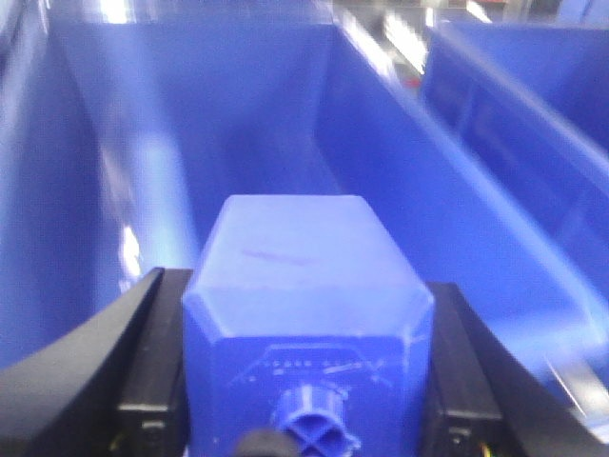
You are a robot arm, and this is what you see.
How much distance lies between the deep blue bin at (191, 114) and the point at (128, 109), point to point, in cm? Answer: 7.6
